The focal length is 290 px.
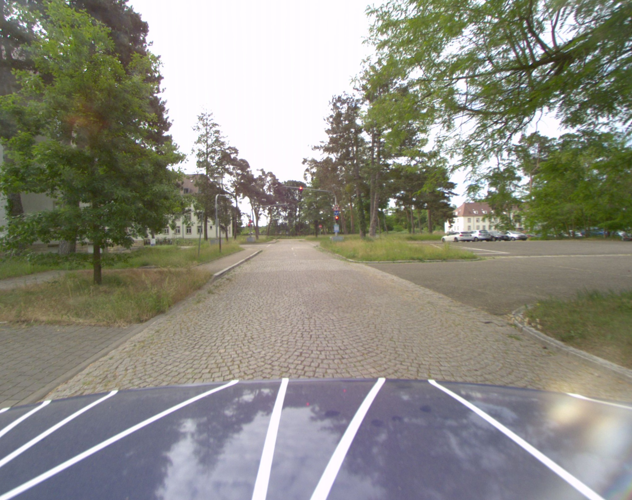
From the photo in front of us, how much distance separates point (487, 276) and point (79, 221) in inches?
495

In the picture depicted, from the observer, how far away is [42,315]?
5252mm

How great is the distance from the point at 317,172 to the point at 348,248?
48.7 m

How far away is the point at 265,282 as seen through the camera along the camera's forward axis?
9.75 meters

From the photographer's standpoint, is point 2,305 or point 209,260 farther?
point 209,260

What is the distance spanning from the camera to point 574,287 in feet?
29.5

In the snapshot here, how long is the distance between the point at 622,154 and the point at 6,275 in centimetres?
1643

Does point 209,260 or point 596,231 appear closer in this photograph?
point 209,260

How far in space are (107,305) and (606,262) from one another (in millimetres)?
20495

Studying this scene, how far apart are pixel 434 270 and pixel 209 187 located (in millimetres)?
41593

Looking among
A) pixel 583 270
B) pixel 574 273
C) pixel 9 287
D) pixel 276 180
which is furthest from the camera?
pixel 276 180

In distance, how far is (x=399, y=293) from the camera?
8523 millimetres

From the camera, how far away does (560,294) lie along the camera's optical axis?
822cm

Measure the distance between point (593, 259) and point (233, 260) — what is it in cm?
1951

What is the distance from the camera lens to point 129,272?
11419mm

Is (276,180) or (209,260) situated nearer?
(209,260)

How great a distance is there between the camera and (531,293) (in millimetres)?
8335

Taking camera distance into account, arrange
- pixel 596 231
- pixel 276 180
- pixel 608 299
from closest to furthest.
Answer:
pixel 608 299
pixel 596 231
pixel 276 180

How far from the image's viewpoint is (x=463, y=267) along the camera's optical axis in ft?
46.1

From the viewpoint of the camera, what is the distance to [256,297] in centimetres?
754

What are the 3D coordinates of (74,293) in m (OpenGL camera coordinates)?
(-6.67, -1.21, -7.20)

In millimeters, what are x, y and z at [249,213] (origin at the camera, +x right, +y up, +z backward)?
(-13316, 7045, -53839)

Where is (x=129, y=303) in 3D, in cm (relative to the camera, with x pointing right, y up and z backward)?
(-403, -114, -576)
